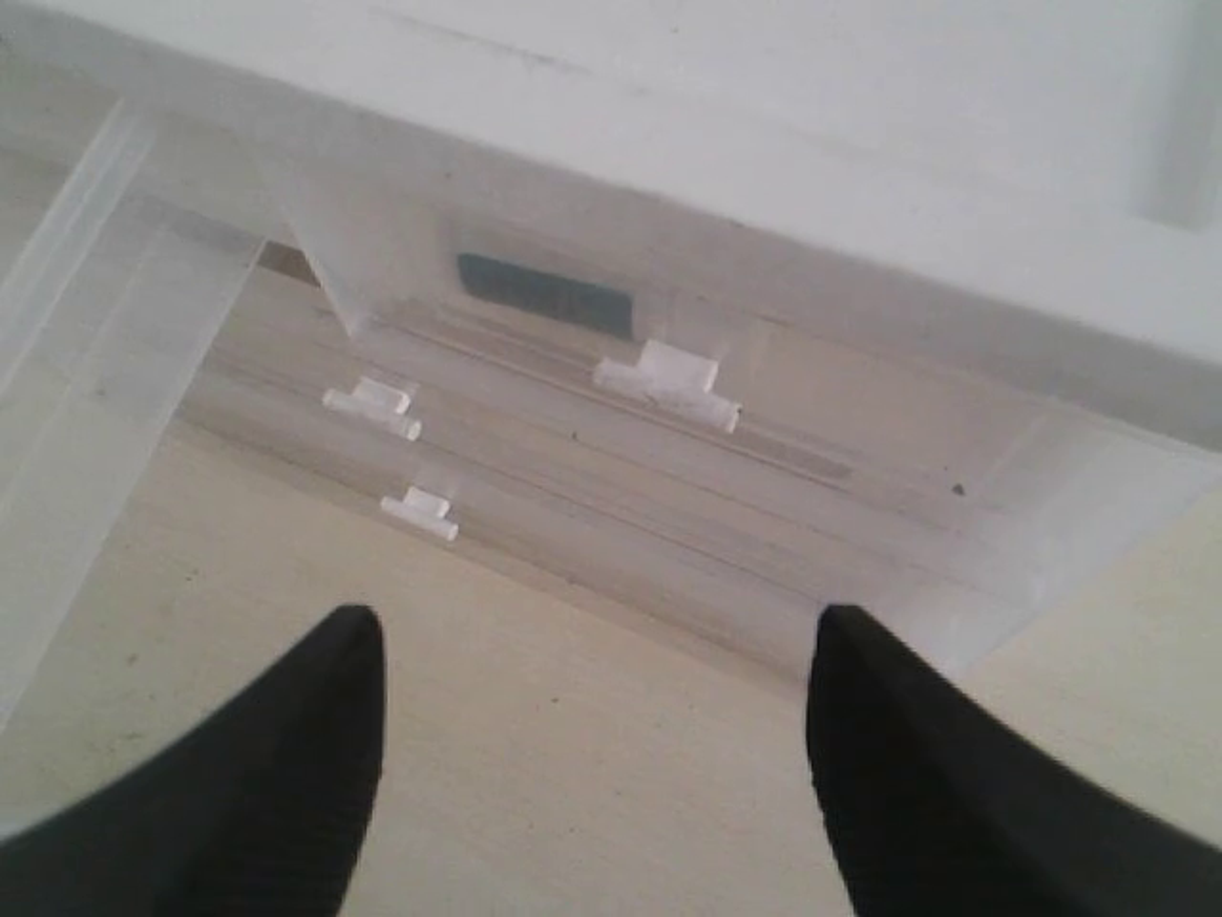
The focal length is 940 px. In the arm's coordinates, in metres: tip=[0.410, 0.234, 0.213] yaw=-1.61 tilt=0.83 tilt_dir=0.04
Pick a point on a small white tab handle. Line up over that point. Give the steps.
Small white tab handle: at (673, 381)
Spot straight below the gripper: (643, 811)
Offset right in the image ≈ 0.010 m
Offset up in the image ≈ 0.064 m
Image right, in the arm's axes = (cos(yaw), sin(yaw)) = (cos(-1.61), sin(-1.61)) = (-0.039, -0.999)
Image up, in the arm's axes = (-sin(yaw), cos(yaw)) = (0.999, -0.039)
Move = offset right × image right + offset up × image up = 0.010 × (-0.039, -0.999) + 0.064 × (0.999, -0.039) = (0.064, -0.012) m
Target = tip + move = (0.410, 0.234) + (0.064, -0.012) = (0.474, 0.222) m
Length of the move = √(0.064² + (-0.012)²) = 0.065 m
Already lined up (within 0.02 m)? 0.065 ≥ 0.02, so no
